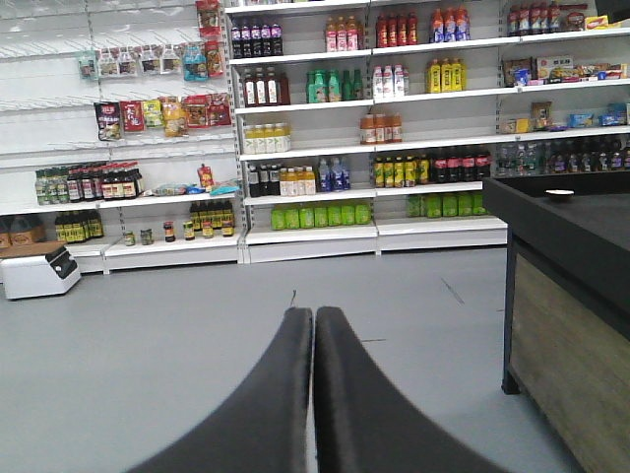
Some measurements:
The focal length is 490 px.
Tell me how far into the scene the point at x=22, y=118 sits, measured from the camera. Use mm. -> 3447 millimeters
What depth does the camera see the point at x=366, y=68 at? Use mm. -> 3319 millimeters
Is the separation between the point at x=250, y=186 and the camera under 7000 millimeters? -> Yes
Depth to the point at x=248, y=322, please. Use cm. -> 239.5 centimeters
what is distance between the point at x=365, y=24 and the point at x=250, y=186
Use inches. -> 52.0 inches
